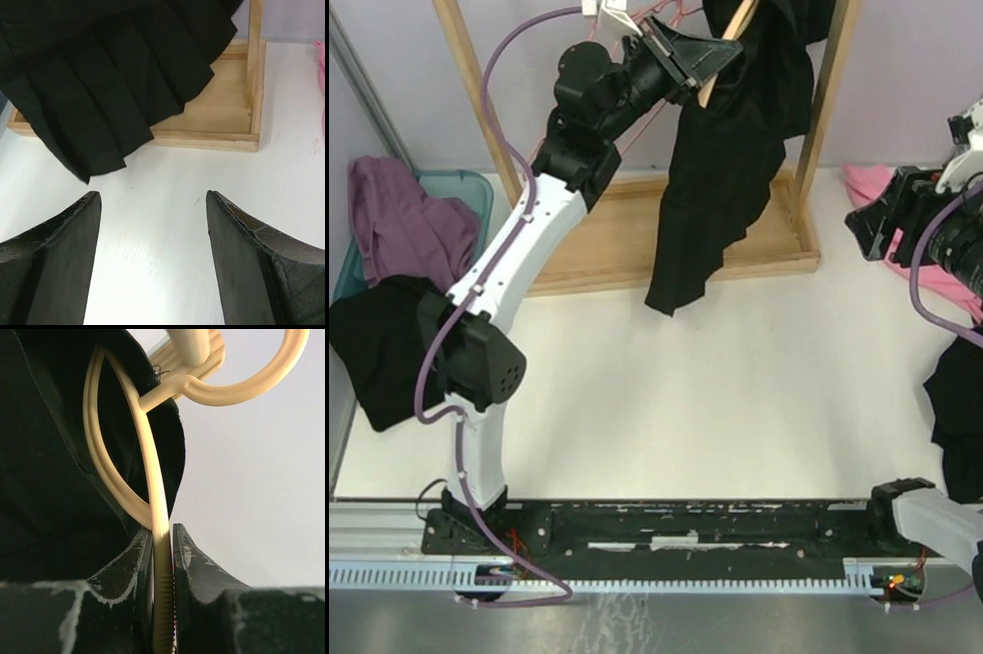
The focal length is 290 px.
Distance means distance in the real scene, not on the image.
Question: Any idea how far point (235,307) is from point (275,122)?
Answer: 55.2 centimeters

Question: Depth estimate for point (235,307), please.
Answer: 9.7 centimeters

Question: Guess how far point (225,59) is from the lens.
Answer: 66.4 centimeters

